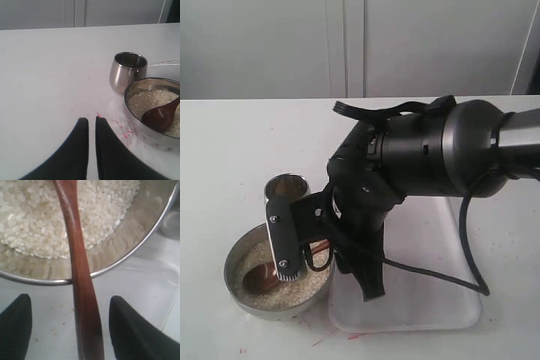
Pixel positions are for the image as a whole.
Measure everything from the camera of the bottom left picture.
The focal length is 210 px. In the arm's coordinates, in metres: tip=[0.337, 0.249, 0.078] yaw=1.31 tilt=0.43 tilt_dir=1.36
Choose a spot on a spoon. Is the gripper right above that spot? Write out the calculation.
Spoon: at (78, 277)
Where the gripper would land: (71, 318)
Gap right in the picture ≈ 0.001 m
Gap up in the picture ≈ 0.029 m
Picture right, in the arm's axes = (cos(yaw), sin(yaw)) = (cos(1.31), sin(1.31)) = (0.258, 0.966)
Picture up, in the arm's axes = (-sin(yaw), cos(yaw)) = (-0.966, 0.258)
Move = gap right × picture right + gap up × picture up = 0.001 × (0.258, 0.966) + 0.029 × (-0.966, 0.258) = (-0.028, 0.008) m
New position = tip + move = (0.337, 0.249) + (-0.028, 0.008) = (0.309, 0.257) m
Length of the move = √((-0.028)² + 0.008²) = 0.029 m
Lined up (within 0.02 m)? 0.029 ≥ 0.02, so no
